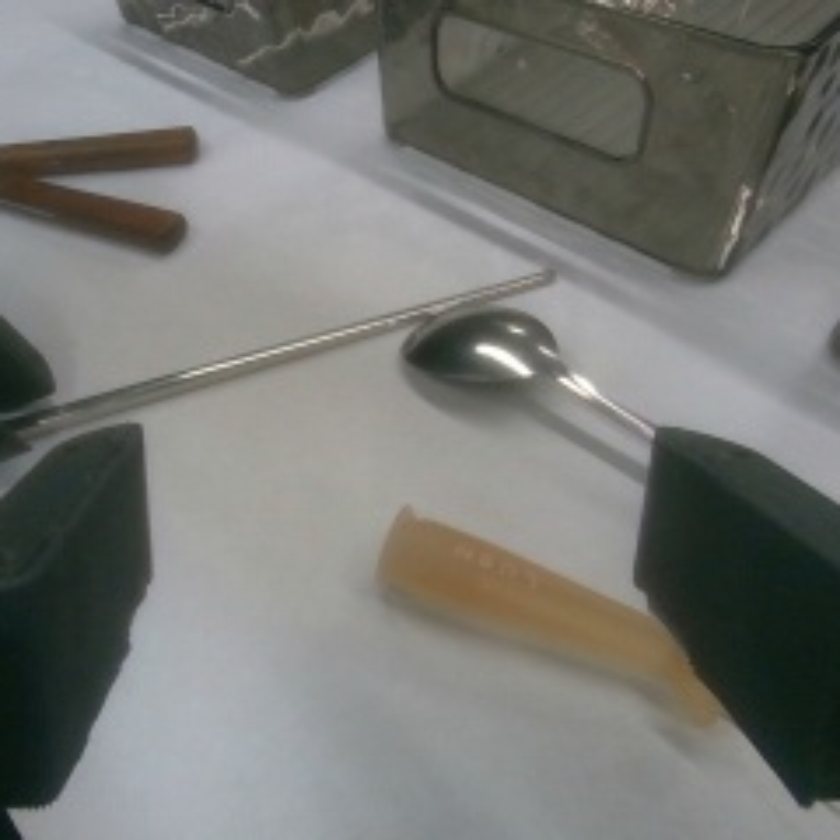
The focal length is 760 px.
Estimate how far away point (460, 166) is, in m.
0.294
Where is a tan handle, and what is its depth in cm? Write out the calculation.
Location: (463, 575)
Opposite edges: (545, 646), (572, 582)
Size in the image = sqrt((572 - 545)^2 + (646 - 582)^2) = 69 px
Physical size ≈ 1.6 cm
Distance from the camera = focal length * physical size / size in the image = 760 * 1.6 / 69 = 17.6 cm
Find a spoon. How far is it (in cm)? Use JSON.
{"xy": [477, 344], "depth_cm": 23.0}
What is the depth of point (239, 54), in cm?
35.5
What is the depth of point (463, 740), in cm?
16.8
